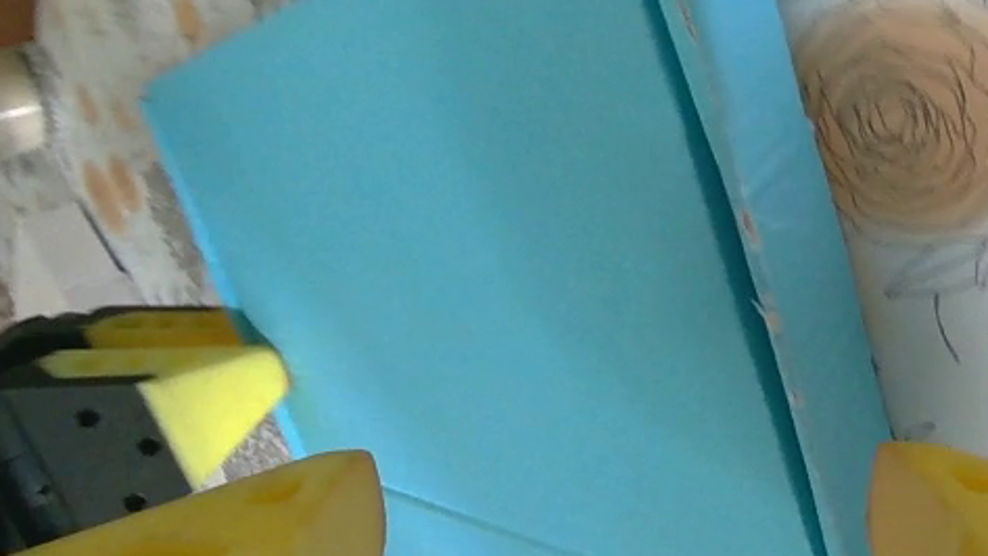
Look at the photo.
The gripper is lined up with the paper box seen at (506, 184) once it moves 2 cm to the left and 1 cm up.
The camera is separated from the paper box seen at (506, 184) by 15 cm.
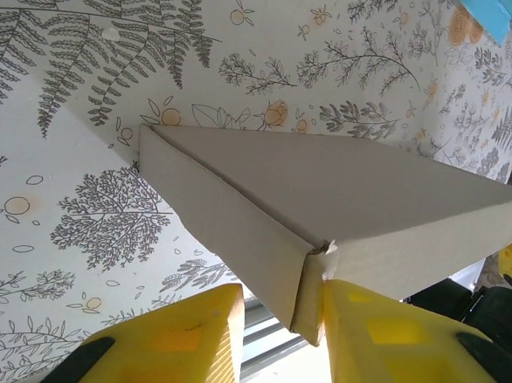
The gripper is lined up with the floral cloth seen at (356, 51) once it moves 6 cm to the right and 4 cm up.
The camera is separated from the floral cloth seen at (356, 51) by 26 cm.
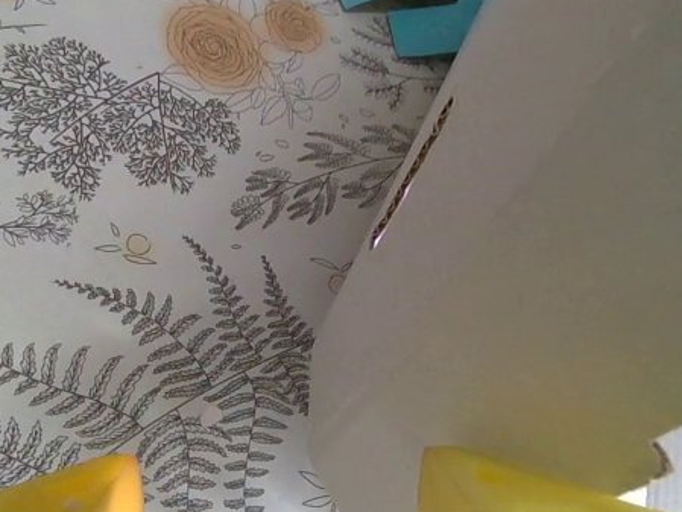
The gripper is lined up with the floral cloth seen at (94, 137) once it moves 6 cm to the left and 2 cm up.
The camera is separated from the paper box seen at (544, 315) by 8 cm.
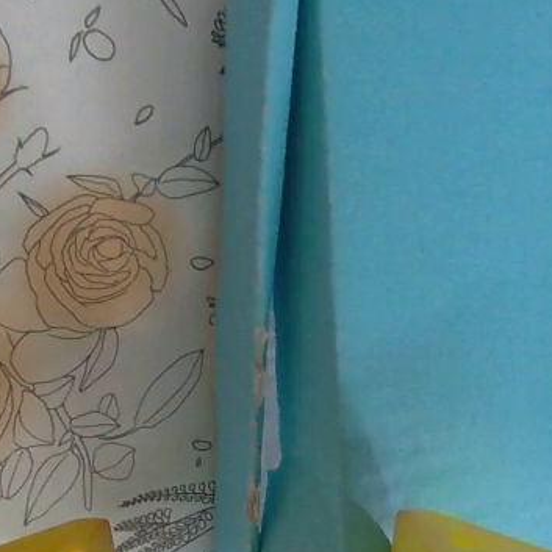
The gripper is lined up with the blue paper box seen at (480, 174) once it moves 5 cm to the right and 4 cm up.
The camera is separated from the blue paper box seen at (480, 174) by 13 cm.
